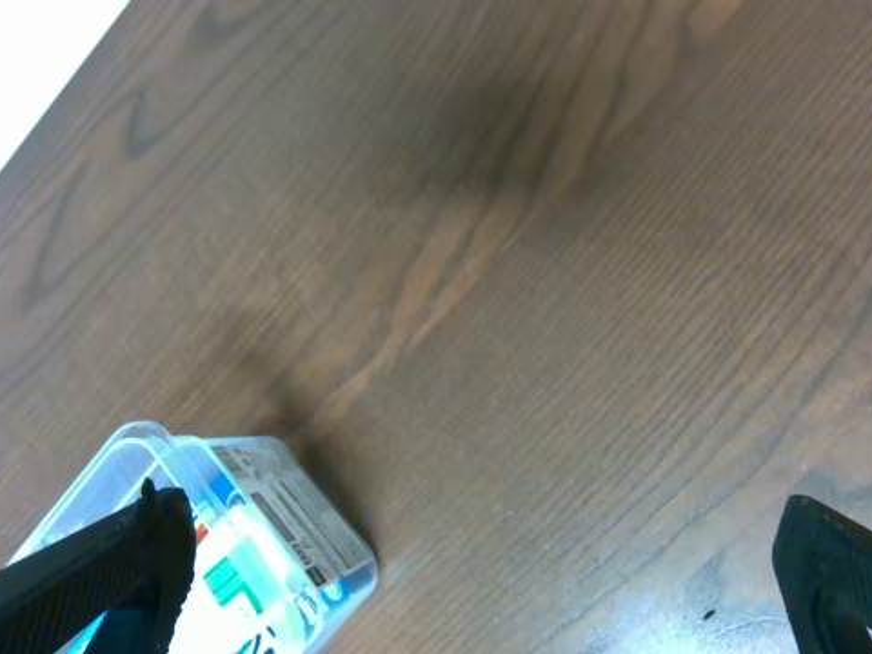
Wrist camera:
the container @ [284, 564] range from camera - 27 cm.
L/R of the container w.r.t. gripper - Left.
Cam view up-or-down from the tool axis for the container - Down.
